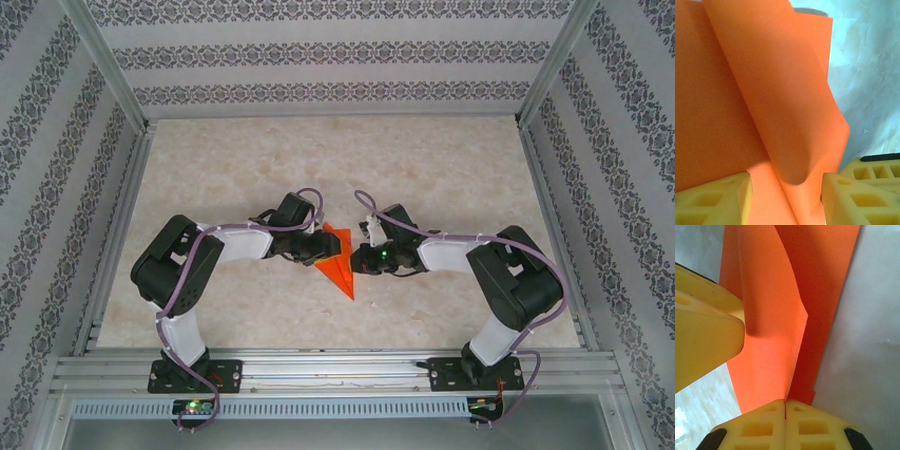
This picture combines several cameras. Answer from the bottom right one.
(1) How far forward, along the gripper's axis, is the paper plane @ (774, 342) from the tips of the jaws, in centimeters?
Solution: About 2.3 cm, forward only.
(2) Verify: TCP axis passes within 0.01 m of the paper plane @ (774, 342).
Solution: No.
